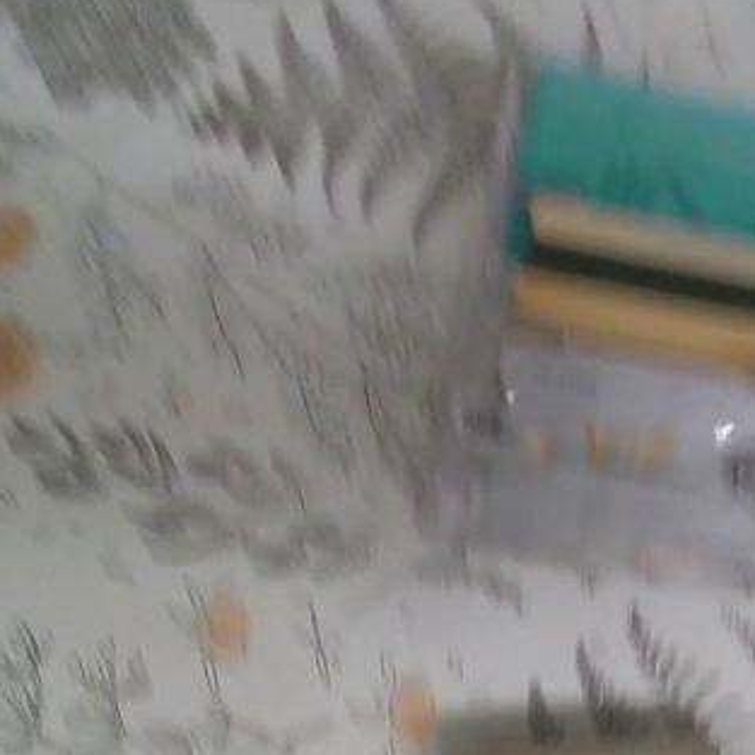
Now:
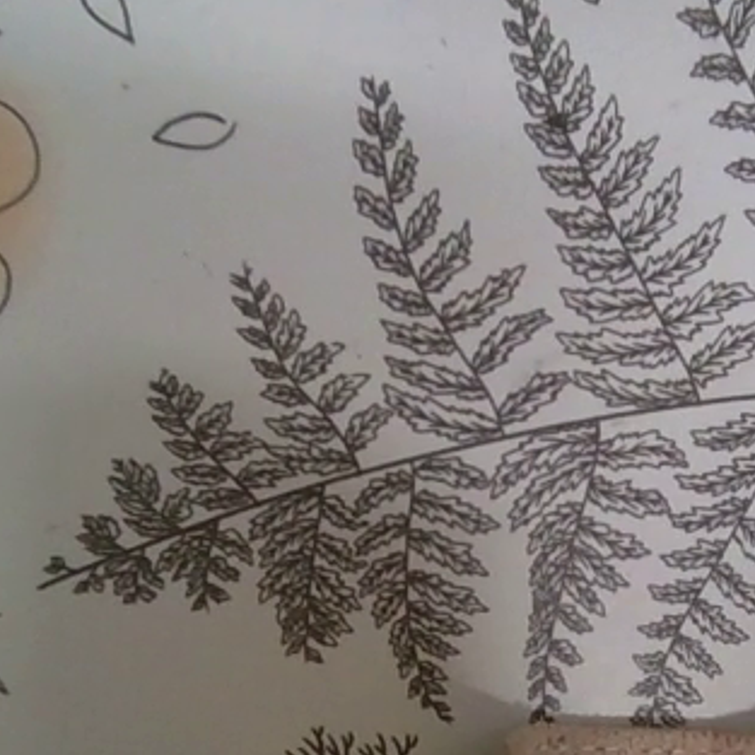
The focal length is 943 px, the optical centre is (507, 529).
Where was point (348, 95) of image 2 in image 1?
[525, 686]
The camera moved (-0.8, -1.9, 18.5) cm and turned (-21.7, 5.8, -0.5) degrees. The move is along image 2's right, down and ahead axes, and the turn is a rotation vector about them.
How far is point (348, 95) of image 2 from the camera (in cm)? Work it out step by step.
Same point in image 1: (525, 686)
Lens distortion: small
Without the rotation = (525, 686) rotated by (21.7, -5.8, 0.5) degrees = (428, 324)
Parallax in y = 324 - 95 = 229 px
Pixels from centre = 324 - 529 = -205 px
Depth = (focal length * move down - pixels from centre * move ahead) / parallax = (943 * (-1.9) - (-205) * 18.5) / 229 = (-1791.7 - (-3792.5)) / 229 = 2000.8 / 229 = 8.7 cm
